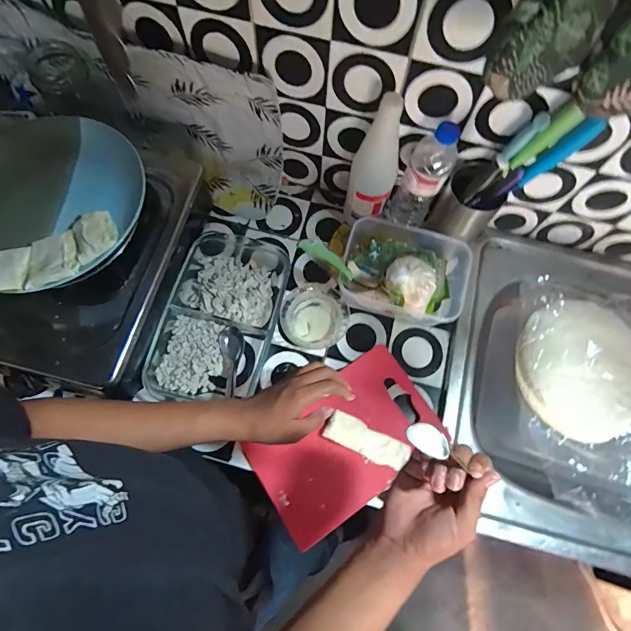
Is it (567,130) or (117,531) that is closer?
(117,531)

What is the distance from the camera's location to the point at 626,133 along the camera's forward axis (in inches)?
19.42

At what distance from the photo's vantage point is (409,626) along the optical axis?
1253mm

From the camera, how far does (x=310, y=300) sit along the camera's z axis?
66.8 cm

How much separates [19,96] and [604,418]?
1.061 m

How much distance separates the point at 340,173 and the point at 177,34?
321mm

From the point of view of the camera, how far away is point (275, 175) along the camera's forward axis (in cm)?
73.4

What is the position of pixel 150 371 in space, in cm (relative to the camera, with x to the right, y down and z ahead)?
(-26.4, 8.9, 61.7)

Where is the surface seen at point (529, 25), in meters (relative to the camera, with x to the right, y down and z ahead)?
(0.152, -0.207, 0.275)

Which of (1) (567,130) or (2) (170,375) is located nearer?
(1) (567,130)

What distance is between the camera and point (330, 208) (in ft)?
2.424

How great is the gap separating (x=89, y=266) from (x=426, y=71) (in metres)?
0.488

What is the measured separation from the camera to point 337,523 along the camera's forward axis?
1.836 ft

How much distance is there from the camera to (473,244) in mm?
716

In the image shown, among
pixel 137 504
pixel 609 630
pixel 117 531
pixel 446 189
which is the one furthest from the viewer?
pixel 609 630

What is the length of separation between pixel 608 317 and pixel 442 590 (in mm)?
1127

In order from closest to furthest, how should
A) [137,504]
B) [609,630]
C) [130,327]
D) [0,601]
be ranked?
[0,601] < [137,504] < [130,327] < [609,630]

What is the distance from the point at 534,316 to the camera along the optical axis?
0.613 m

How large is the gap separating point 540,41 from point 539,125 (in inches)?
8.96

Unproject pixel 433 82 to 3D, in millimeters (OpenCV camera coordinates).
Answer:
(152, -301, 497)

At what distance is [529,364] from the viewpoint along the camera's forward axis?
1.921 ft

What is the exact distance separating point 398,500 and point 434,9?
0.521m

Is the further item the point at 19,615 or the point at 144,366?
the point at 144,366
